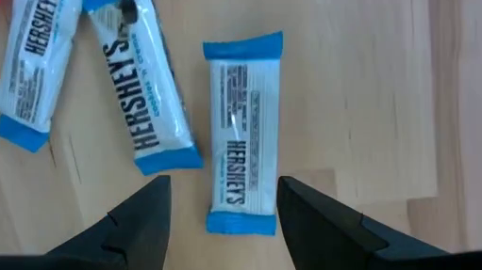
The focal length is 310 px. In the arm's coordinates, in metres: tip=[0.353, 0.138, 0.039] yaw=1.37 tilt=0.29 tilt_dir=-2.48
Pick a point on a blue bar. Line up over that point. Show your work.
Blue bar: pixel (241, 133)
Going straight down, the gripper lands at: (241, 169)
Error right in the picture ≈ 0.000 m
Error up in the picture ≈ 0.017 m
Picture right, in the arm's axes = (cos(yaw), sin(yaw)) = (cos(1.37), sin(1.37)) = (0.199, 0.980)
Picture up, in the arm's axes = (-sin(yaw), cos(yaw)) = (-0.980, 0.199)
Move = error right × picture right + error up × picture up = 0.000 × (0.199, 0.980) + 0.017 × (-0.980, 0.199) = (-0.017, 0.003) m
New position = tip + move = (0.353, 0.138) + (-0.017, 0.003) = (0.336, 0.141) m
Length of the move = √((-0.017)² + 0.003²) = 0.017 m
Lined up already (within 0.02 m)? 0.017 < 0.02, so yes
